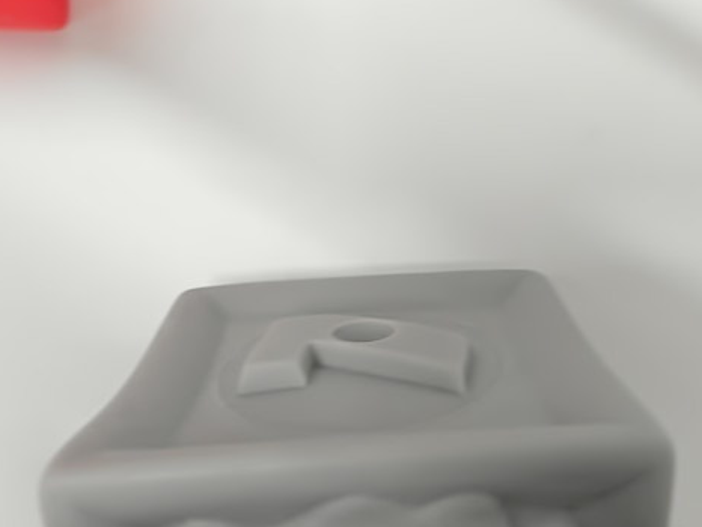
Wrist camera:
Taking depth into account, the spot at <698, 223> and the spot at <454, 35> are 48mm apart.
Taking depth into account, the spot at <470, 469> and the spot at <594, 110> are 67mm apart.
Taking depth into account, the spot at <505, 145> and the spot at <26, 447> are 95mm apart.
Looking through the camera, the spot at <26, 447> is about 134mm away.
